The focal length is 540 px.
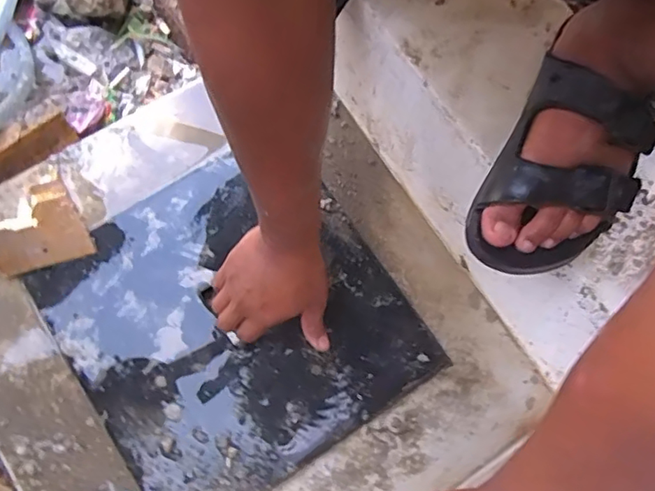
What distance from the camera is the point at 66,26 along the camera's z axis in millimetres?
785

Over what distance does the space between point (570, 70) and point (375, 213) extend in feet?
0.850

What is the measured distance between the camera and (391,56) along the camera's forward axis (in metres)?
0.513

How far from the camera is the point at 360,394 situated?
55.6cm

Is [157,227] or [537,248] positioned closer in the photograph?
[537,248]

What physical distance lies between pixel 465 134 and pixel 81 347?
0.431m

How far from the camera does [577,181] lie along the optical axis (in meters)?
0.408

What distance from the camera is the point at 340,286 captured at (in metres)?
0.590

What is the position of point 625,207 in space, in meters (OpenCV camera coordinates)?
(0.228, -0.027, 0.435)

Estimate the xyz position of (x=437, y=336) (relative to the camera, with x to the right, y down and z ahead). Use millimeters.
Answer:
(119, 101, 586)

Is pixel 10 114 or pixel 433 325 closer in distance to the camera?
pixel 433 325

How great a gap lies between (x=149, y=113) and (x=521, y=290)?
46.2cm

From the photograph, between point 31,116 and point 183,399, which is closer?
point 183,399

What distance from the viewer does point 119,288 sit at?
0.573 m

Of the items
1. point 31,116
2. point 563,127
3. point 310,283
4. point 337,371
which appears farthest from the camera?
point 31,116

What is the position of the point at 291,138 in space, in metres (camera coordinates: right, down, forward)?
(-0.026, -0.073, 0.386)

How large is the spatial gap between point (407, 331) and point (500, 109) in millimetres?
237

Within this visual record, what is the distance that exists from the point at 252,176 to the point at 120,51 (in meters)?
0.511

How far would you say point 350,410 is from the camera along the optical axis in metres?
0.550

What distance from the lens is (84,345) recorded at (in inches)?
21.56

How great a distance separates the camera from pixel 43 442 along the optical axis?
518 mm

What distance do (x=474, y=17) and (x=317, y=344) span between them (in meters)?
0.338

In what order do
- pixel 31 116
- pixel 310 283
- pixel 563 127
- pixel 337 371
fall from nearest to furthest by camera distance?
1. pixel 563 127
2. pixel 310 283
3. pixel 337 371
4. pixel 31 116
